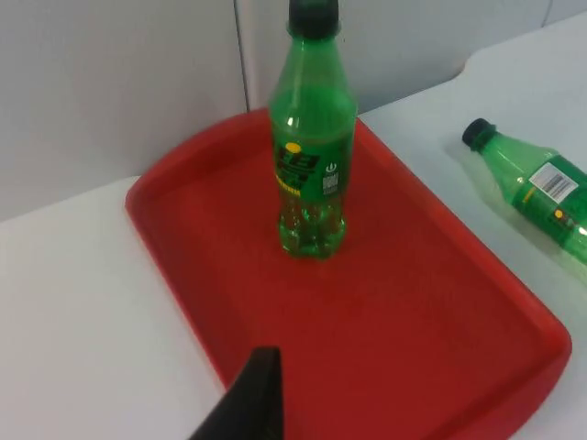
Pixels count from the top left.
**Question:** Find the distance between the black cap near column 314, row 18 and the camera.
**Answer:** 31.9 cm

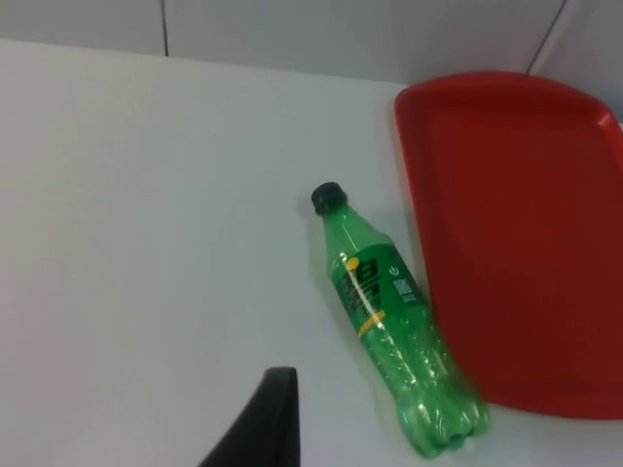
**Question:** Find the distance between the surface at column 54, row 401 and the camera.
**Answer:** 42.7 cm

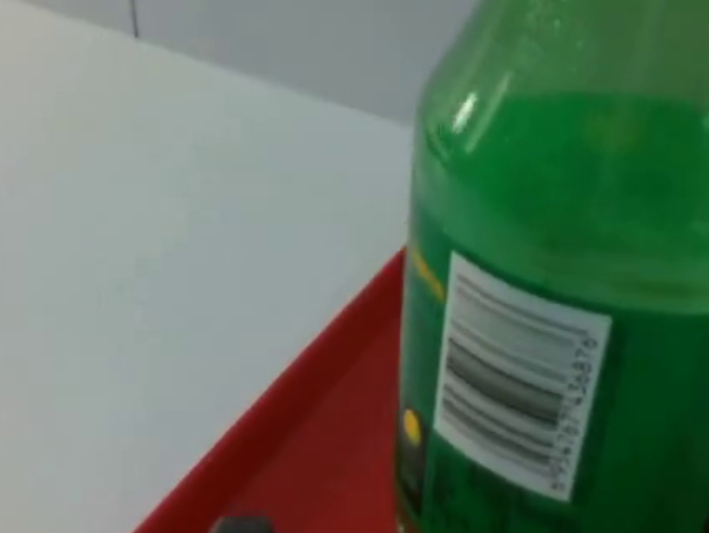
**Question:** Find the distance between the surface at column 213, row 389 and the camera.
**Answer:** 33.7 cm

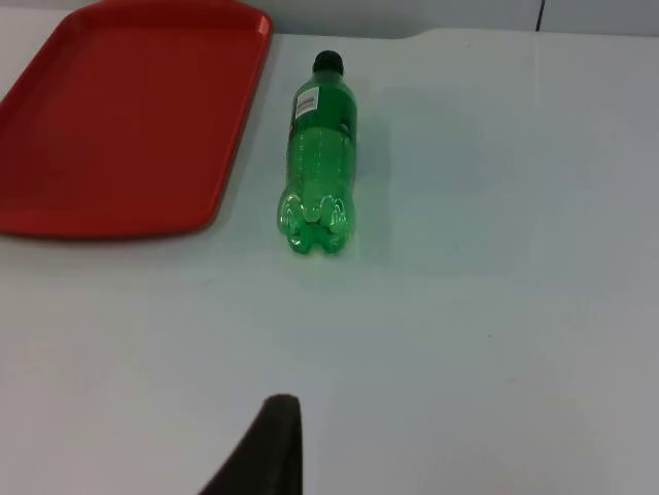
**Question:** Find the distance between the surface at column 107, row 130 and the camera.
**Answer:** 62.8 cm

